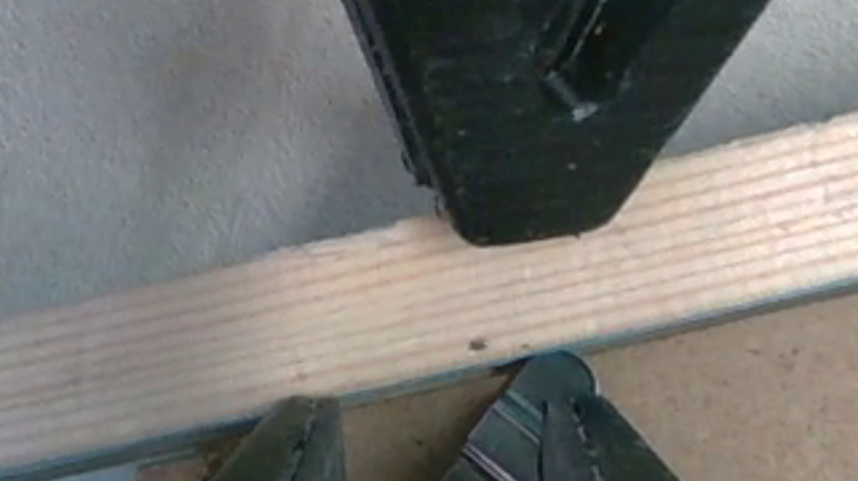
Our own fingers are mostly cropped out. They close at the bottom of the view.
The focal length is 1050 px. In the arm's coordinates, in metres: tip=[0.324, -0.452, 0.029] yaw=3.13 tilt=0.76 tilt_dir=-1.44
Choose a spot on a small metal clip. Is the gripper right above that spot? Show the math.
Small metal clip: at (493, 474)
Going straight down, the gripper lands at: (446, 460)
Gap right in the image: about 0.004 m
Gap up in the image: about -0.001 m
Image right, in the arm's axes = (cos(yaw), sin(yaw)) = (cos(3.13), sin(3.13)) = (-1.000, 0.012)
Image up, in the arm's axes = (-sin(yaw), cos(yaw)) = (-0.012, -1.000)
Move = gap right * image right + gap up * image up = 0.004 * (-1.000, 0.012) + (-0.001) * (-0.012, -1.000) = (-0.004, 0.001) m
New position = tip + move = (0.324, -0.452) + (-0.004, 0.001) = (0.320, -0.451) m
Length of the move = sqrt((-0.004)^2 + 0.001^2) = 0.004 m
Lined up (within 0.02 m)? 0.004 < 0.02, so yes
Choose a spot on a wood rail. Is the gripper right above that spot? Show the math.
Wood rail: at (108, 343)
Going straight down, the gripper lands at: (446, 460)
Gap right in the image: about -0.030 m
Gap up in the image: about 0.011 m
Image right, in the arm's axes = (cos(yaw), sin(yaw)) = (cos(3.13), sin(3.13)) = (-1.000, 0.012)
Image up, in the arm's axes = (-sin(yaw), cos(yaw)) = (-0.012, -1.000)
Move = gap right * image right + gap up * image up = -0.030 * (-1.000, 0.012) + 0.011 * (-0.012, -1.000) = (0.030, -0.011) m
New position = tip + move = (0.324, -0.452) + (0.030, -0.011) = (0.354, -0.463) m
Length of the move = sqrt(0.030^2 + (-0.011)^2) = 0.032 m
Lined up (within 0.02 m)? 0.032 >= 0.02, so no
